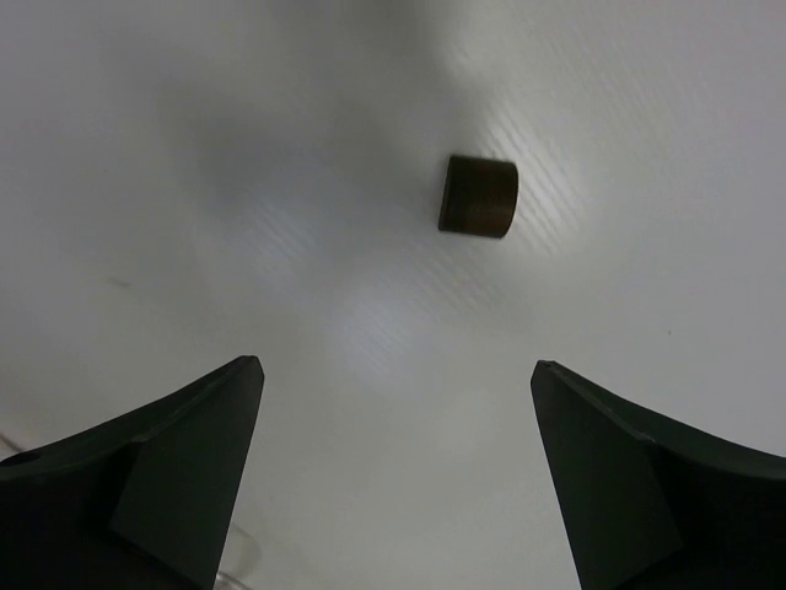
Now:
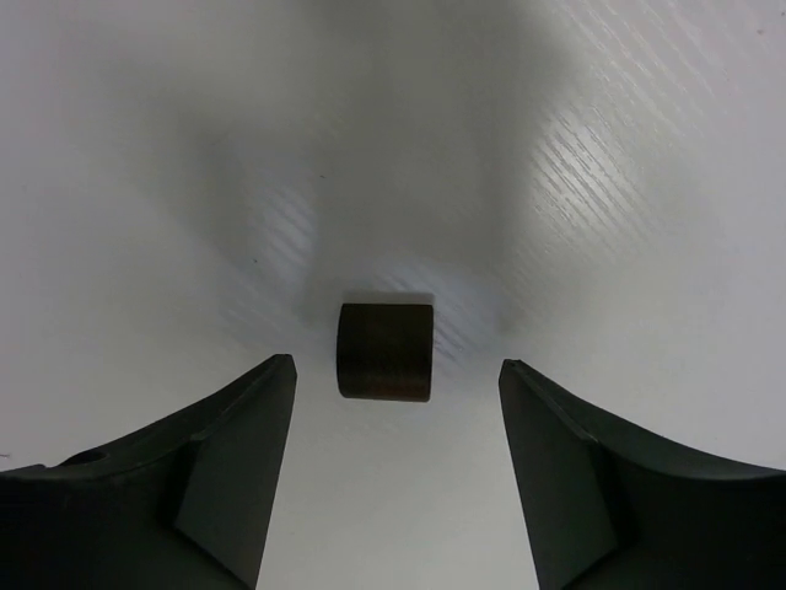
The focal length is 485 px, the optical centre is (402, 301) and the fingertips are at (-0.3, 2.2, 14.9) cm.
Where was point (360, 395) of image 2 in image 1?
[454, 229]
